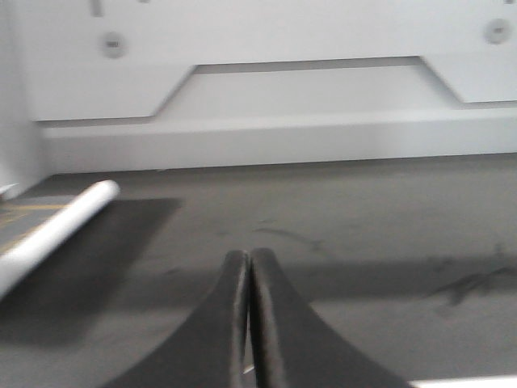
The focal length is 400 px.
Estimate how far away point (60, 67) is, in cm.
87.2
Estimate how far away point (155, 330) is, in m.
0.354
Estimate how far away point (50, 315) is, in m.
0.376
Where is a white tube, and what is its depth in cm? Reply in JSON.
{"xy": [24, 258], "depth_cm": 43.2}
